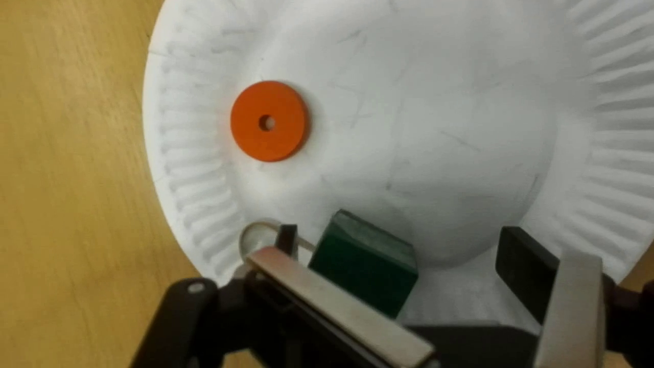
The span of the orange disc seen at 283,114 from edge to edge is 4.0 centimetres.
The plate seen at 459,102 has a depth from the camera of 17.2 centimetres.
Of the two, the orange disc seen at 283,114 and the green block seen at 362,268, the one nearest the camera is the green block.
